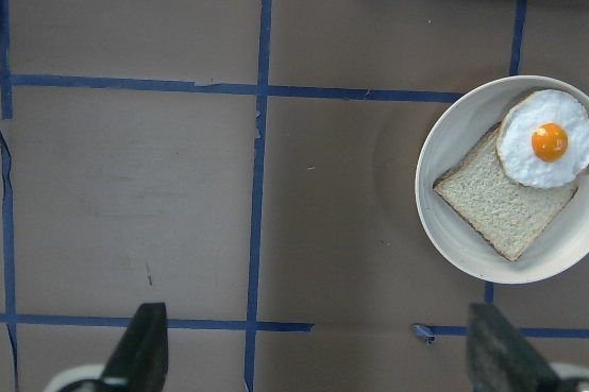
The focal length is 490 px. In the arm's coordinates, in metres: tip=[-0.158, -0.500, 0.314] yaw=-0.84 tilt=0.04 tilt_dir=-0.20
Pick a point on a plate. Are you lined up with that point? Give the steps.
Plate: pixel (577, 227)
Where the gripper would land: (278, 168)
Offset right in the image ≈ 0.292 m
Offset up in the image ≈ -0.065 m
Image right, in the arm's axes = (cos(yaw), sin(yaw)) = (cos(-0.84), sin(-0.84)) = (0.667, -0.745)
Image up, in the arm's axes = (-sin(yaw), cos(yaw)) = (0.745, 0.667)
Move = offset right × image right + offset up × image up = 0.292 × (0.667, -0.745) + (-0.065) × (0.745, 0.667) = (0.146, -0.261) m
New position = tip + move = (-0.158, -0.500) + (0.146, -0.261) = (-0.012, -0.761) m
Distance to move = √(0.146² + (-0.261)²) = 0.299 m
Lined up (within 0.02 m)? 0.299 ≥ 0.02, so no
